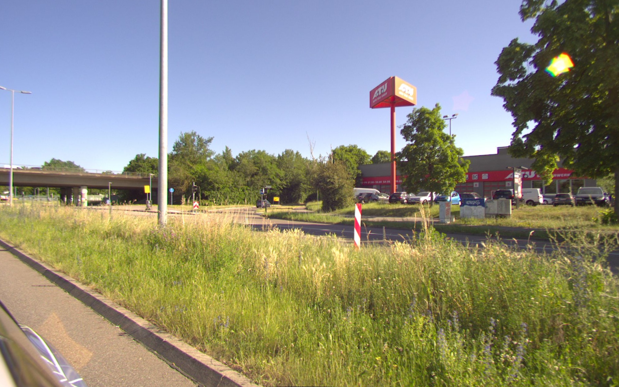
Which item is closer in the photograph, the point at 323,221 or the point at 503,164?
the point at 323,221

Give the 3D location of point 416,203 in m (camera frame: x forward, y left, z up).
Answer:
(32.24, -11.22, -1.10)

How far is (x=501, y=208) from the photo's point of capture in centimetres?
2228

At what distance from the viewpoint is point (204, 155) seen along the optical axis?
7335 cm

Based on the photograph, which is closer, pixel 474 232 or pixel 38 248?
pixel 38 248

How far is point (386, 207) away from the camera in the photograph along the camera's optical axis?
32.7m

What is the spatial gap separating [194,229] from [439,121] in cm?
2728

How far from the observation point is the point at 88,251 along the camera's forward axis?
687 cm

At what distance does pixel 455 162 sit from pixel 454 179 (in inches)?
140

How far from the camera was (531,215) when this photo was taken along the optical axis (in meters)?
22.2

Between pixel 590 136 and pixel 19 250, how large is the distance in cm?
2390

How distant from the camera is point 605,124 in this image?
52.6 ft

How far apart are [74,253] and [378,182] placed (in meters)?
58.4

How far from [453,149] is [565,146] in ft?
30.2

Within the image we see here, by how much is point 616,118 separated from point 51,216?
83.7ft

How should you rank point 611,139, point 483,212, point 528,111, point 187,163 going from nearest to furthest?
point 611,139 < point 528,111 < point 483,212 < point 187,163

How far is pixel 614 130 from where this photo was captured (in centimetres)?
1529

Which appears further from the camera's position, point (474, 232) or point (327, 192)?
point (327, 192)

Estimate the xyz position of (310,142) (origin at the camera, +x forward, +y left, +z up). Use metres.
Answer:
(46.95, -0.80, 7.07)

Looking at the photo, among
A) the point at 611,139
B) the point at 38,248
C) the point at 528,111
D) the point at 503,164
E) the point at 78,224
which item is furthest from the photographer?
the point at 503,164

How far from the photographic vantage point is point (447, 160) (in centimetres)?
2595

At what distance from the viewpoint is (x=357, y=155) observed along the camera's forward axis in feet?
252

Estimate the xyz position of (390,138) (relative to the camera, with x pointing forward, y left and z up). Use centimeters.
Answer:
(3757, -999, 610)
